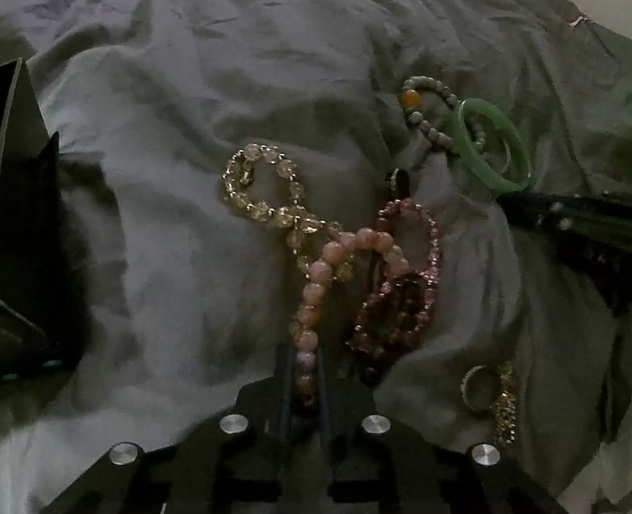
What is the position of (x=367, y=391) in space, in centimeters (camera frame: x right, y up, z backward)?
(1.5, -3.8, -9.5)

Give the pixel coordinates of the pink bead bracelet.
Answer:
[338,260]

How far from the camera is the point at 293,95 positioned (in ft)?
0.51

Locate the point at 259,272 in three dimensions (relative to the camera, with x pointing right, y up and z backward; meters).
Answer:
(-0.021, -0.006, -0.127)

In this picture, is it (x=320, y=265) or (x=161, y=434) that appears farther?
(x=320, y=265)

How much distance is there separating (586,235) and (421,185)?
8.8 centimetres

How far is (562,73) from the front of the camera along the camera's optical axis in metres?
0.23

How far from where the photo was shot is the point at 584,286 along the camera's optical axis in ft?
0.53

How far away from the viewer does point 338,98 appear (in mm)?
158

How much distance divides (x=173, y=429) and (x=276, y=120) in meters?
0.13

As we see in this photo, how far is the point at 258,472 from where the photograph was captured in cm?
6.4

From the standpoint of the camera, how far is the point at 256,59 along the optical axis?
167 mm

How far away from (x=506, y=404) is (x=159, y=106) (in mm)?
213

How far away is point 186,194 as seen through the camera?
13.7cm

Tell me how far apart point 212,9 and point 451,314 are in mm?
241

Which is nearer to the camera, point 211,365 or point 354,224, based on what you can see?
point 211,365

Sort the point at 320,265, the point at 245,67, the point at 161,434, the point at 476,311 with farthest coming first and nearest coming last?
1. the point at 245,67
2. the point at 476,311
3. the point at 320,265
4. the point at 161,434

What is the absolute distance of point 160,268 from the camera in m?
0.12
